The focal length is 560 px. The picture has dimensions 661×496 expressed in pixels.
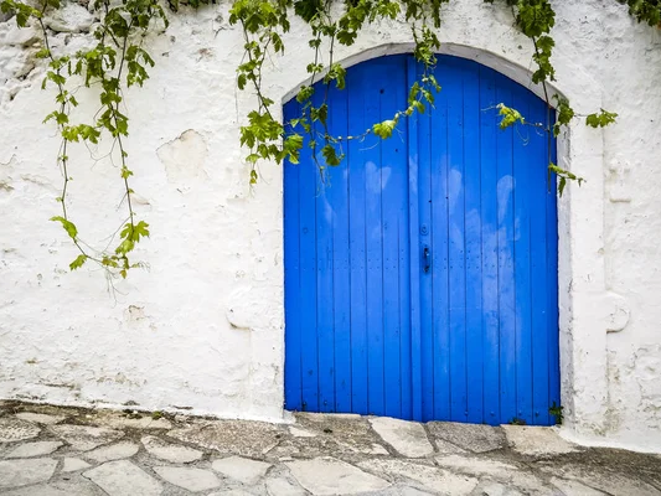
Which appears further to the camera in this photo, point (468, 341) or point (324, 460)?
point (468, 341)

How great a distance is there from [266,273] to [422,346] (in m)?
1.03

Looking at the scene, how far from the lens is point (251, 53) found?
314 cm

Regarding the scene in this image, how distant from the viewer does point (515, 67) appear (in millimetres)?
3170

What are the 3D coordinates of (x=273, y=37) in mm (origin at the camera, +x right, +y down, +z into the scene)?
(-290, -1070, 2858)

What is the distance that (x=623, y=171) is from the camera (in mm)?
3111

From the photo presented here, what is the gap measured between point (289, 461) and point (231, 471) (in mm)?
295

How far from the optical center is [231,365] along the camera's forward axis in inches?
123

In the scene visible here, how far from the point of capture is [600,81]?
10.3 ft

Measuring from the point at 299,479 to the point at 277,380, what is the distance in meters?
0.73

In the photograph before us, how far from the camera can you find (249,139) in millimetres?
2741

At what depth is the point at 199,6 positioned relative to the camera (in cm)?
310

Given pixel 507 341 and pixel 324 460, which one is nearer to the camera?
pixel 324 460

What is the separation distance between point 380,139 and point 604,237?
136cm

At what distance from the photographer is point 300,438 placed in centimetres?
293

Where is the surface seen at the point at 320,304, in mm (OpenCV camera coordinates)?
(-59, 333, 3318)

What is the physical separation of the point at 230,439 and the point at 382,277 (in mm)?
1239

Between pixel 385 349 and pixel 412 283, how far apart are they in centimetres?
42

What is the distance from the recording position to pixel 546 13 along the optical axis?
2942mm

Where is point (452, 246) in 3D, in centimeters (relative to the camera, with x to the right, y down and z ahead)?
(71, -1, 331)
